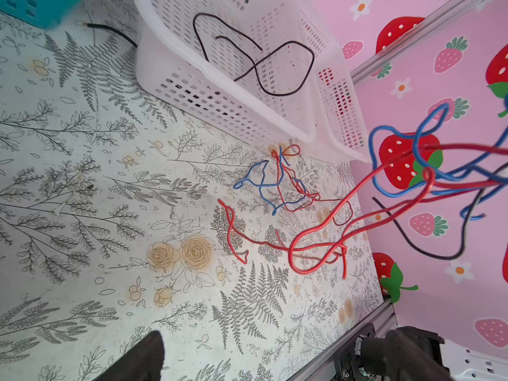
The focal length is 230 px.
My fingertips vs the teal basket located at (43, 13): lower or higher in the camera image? lower
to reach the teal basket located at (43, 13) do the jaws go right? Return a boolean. false
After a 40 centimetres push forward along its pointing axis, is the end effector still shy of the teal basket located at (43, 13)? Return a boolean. false
